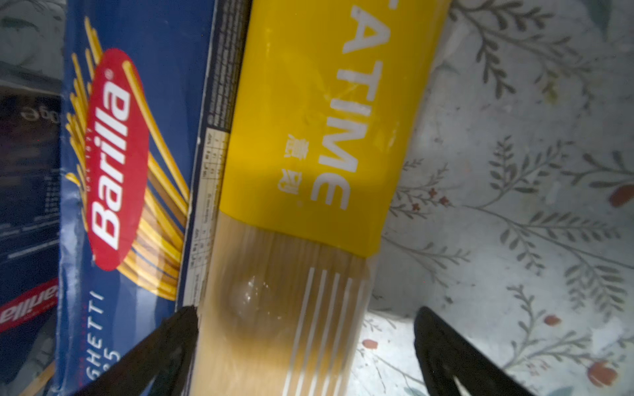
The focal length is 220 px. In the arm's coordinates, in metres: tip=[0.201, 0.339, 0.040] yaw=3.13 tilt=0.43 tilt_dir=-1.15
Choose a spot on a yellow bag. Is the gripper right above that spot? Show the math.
Yellow bag: at (309, 137)
Going straight down, the gripper lands at: (303, 319)
Offset right in the picture ≈ 0.003 m
Offset up in the picture ≈ 0.071 m
Picture right, in the arm's axes = (cos(yaw), sin(yaw)) = (cos(3.13), sin(3.13)) = (-1.000, 0.012)
Picture up, in the arm's axes = (-sin(yaw), cos(yaw)) = (-0.012, -1.000)
Move = offset right × picture right + offset up × picture up = 0.003 × (-1.000, 0.012) + 0.071 × (-0.012, -1.000) = (-0.004, -0.071) m
Target = tip + move = (0.201, 0.339) + (-0.004, -0.071) = (0.197, 0.268) m
Distance to move = √((-0.004)² + (-0.071)²) = 0.071 m
Lined up (within 0.02 m)? 0.071 ≥ 0.02, so no
